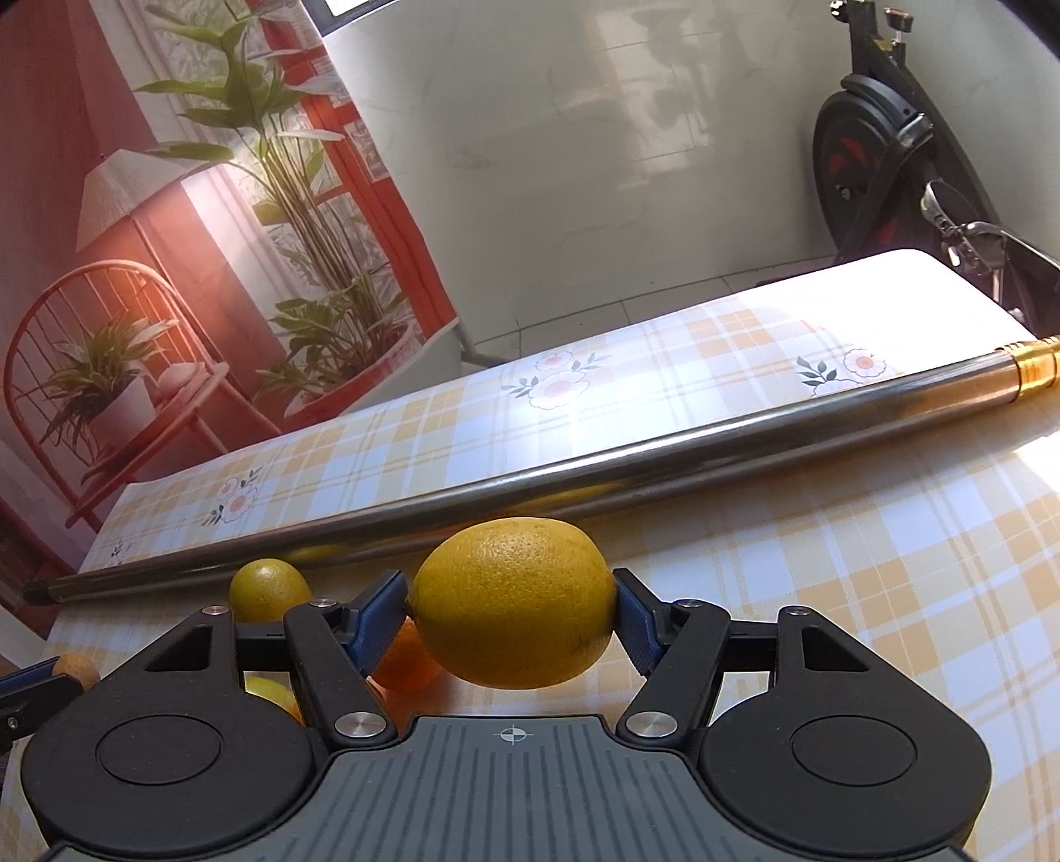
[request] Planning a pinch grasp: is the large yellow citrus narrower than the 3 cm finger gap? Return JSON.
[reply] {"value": false}
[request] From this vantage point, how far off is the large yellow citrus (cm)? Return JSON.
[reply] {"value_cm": 11.4}
